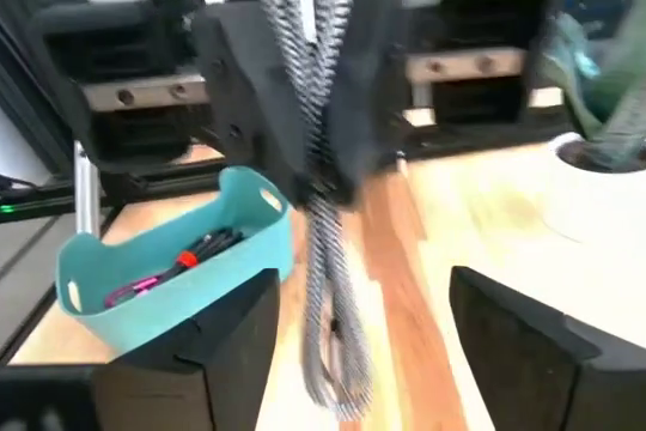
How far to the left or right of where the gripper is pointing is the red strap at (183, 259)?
16.2 centimetres left
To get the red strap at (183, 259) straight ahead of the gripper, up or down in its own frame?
down
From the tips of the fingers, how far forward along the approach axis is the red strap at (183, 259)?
25.4 centimetres
